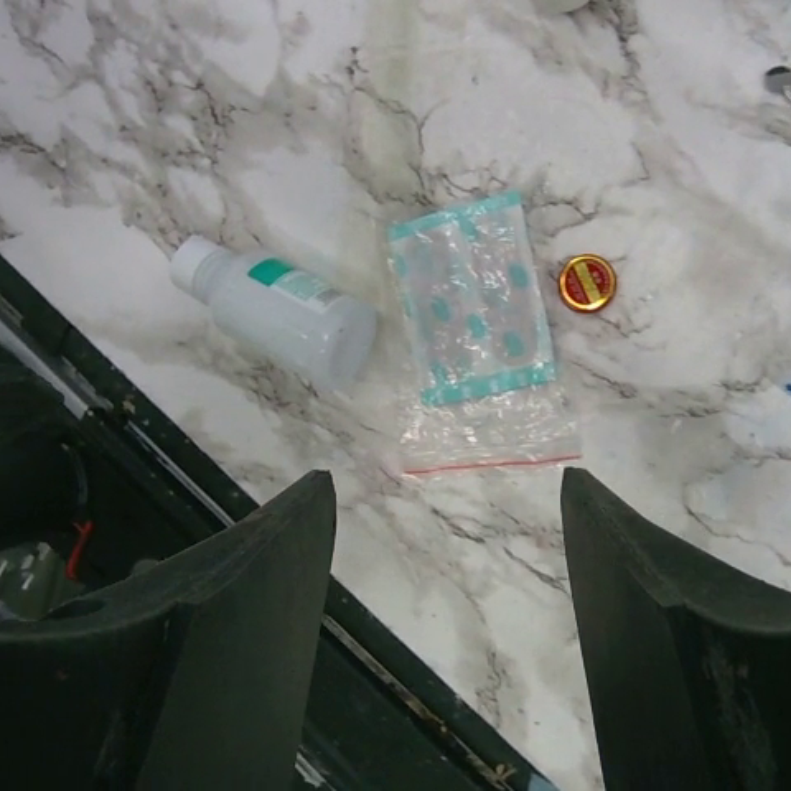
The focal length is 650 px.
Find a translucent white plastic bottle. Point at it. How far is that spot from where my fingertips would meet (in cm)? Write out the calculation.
Where the fingertips would meet: pixel (446, 484), depth ≈ 14.9 cm
Translucent white plastic bottle: pixel (272, 305), depth ≈ 29.1 cm
Ahead = object depth - fingertip depth = 29.1 - 14.9 = 14.2 cm
Right of the fingertips ≈ -8.4 cm
Down from the fingertips ≈ -6.2 cm
Total distance = √(ahead² + right² + down²) = √(14.2² + (-8.4)² + (-6.2)²) = 17.6 cm
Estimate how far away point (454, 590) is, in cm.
32.1
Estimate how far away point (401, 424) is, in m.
0.323
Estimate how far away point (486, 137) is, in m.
0.301
